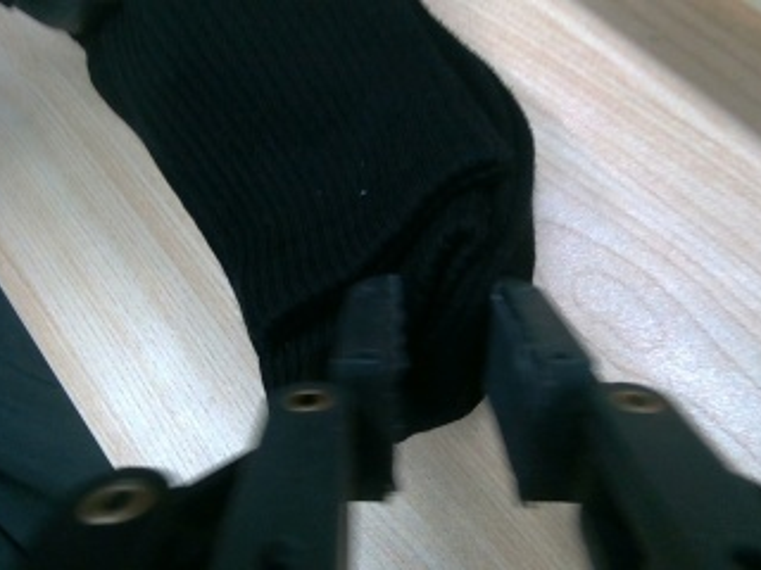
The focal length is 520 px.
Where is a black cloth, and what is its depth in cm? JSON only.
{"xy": [331, 127], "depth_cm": 12.3}
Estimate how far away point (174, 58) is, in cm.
12.1
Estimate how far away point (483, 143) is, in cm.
11.0
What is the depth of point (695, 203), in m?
0.12
